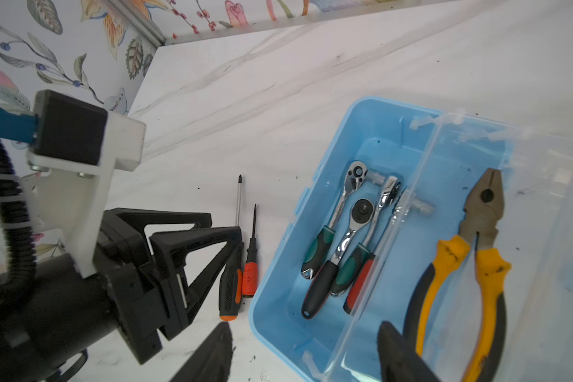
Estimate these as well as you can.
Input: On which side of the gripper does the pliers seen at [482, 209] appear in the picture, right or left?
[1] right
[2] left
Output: 1
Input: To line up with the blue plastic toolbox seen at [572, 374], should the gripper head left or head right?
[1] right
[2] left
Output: 1
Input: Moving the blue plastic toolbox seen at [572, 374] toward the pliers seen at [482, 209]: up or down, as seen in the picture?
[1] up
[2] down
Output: 1
